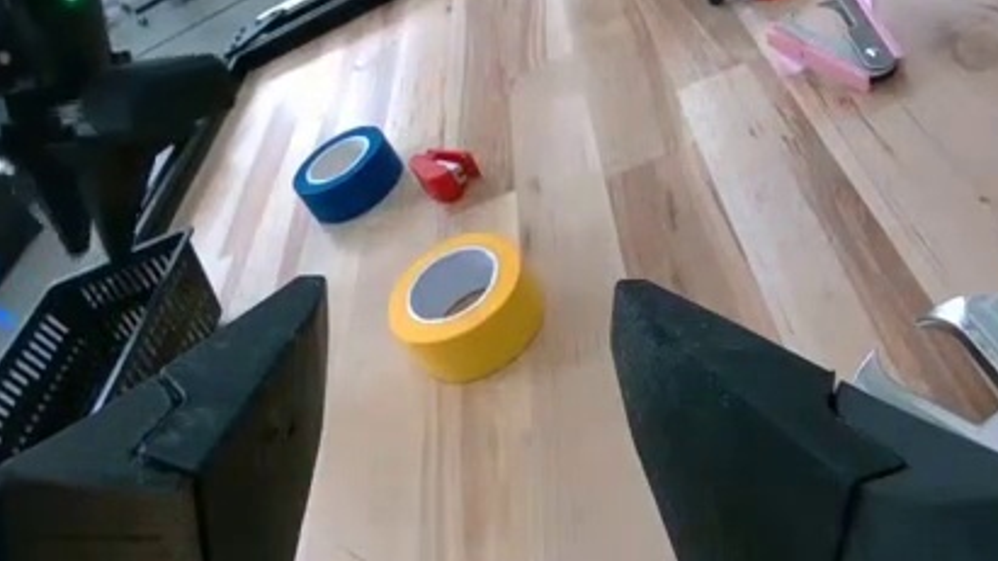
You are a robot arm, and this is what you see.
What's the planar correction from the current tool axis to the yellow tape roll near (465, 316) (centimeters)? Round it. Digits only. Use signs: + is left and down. -1, +9
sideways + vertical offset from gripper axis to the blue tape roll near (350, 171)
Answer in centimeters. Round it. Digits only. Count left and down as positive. +5, +9
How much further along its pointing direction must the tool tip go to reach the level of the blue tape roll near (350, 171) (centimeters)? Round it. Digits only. 33
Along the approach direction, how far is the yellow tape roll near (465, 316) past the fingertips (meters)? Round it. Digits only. 0.17
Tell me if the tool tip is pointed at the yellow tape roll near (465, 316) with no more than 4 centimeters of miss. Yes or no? no
